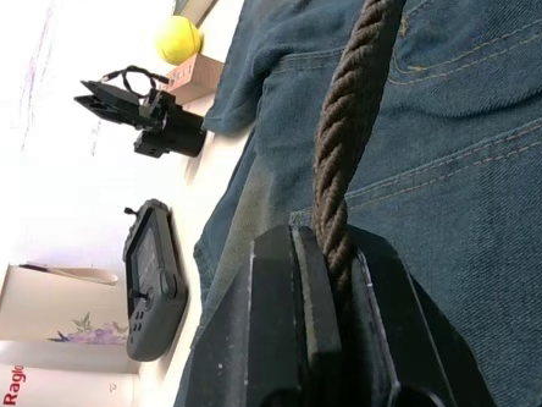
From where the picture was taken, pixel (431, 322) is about 6.2 centimeters away.
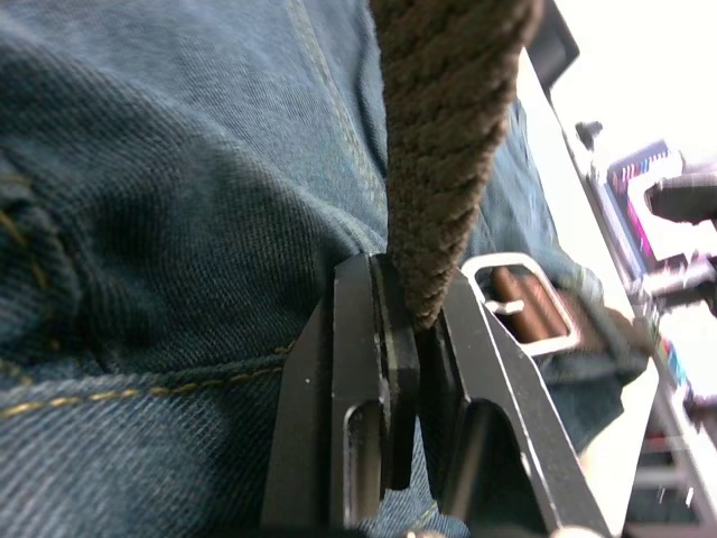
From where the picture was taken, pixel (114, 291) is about 6.7 centimeters away.
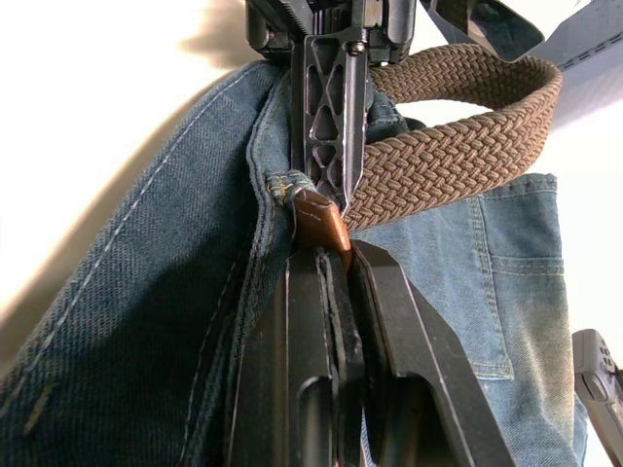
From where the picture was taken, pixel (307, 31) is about 13.2 centimeters away.
